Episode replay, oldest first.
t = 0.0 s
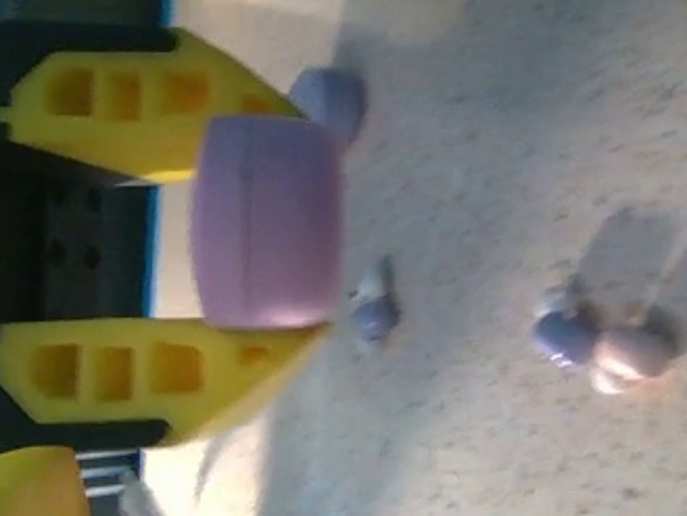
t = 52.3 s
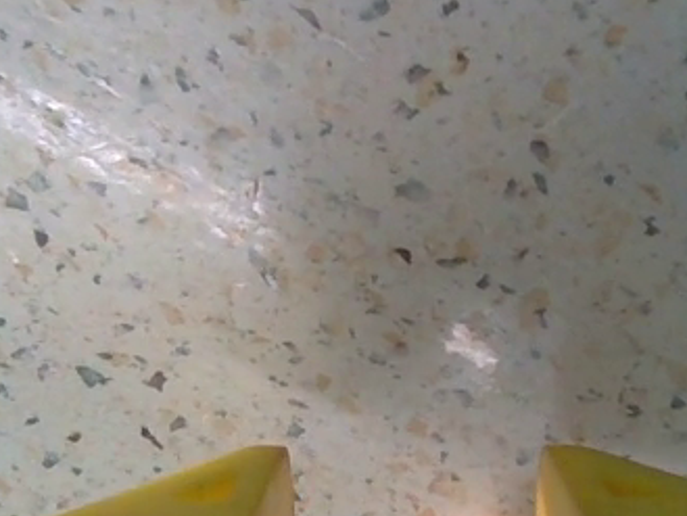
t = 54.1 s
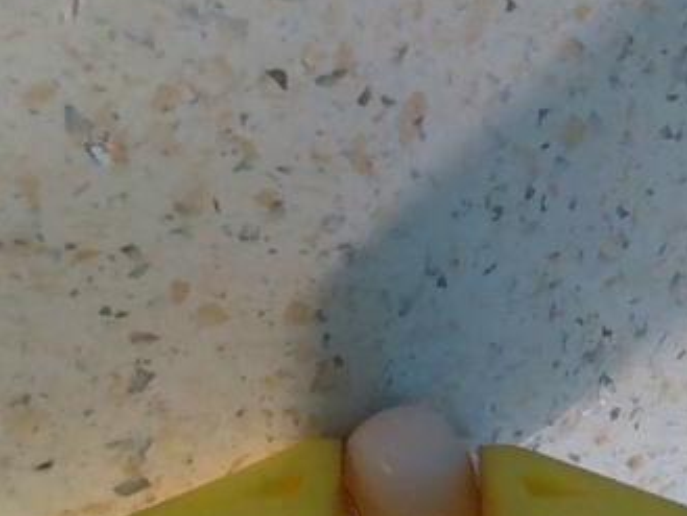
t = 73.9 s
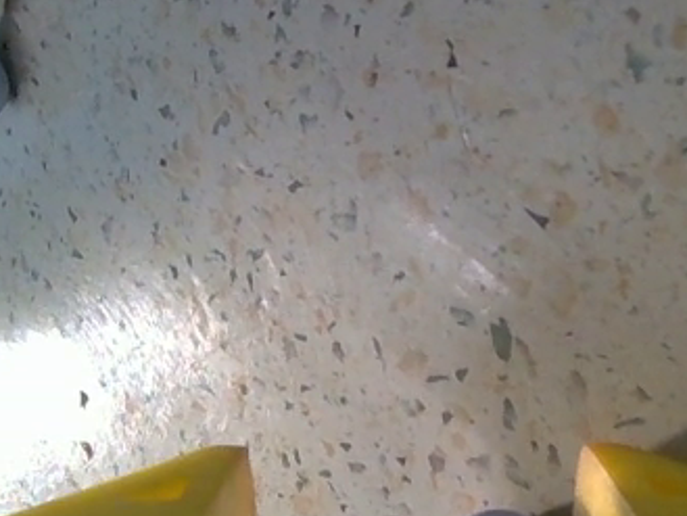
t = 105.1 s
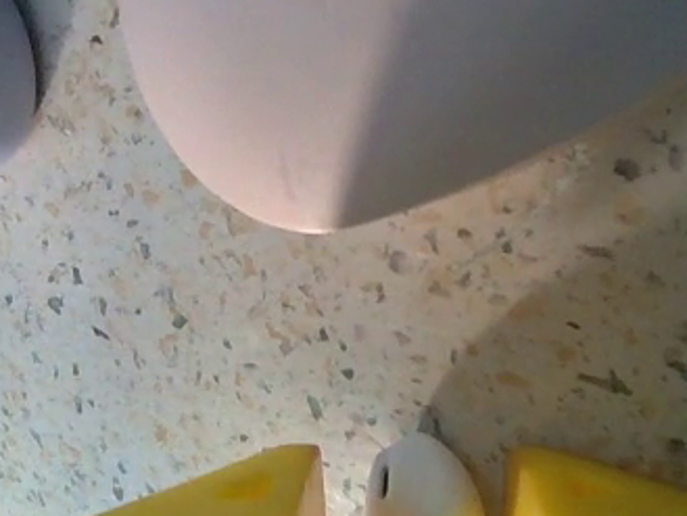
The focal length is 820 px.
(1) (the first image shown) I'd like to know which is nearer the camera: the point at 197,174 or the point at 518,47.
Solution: the point at 197,174
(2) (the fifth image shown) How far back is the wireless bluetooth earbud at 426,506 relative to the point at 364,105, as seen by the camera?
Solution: approximately 3.2 cm
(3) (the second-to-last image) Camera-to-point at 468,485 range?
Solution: approximately 10.7 cm
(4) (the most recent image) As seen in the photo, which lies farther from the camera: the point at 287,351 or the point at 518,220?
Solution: the point at 287,351
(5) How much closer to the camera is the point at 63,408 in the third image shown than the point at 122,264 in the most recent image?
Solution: 5.2 cm
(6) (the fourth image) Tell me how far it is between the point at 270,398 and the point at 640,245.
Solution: approximately 6.7 cm
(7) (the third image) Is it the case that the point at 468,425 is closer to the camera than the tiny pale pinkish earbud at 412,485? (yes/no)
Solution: no
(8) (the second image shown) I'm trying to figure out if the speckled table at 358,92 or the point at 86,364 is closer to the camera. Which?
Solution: the speckled table at 358,92
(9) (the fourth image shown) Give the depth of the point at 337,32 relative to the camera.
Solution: approximately 10.5 cm
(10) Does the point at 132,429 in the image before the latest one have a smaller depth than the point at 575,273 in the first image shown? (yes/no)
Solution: yes
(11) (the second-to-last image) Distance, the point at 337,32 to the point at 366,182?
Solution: approximately 2.0 cm
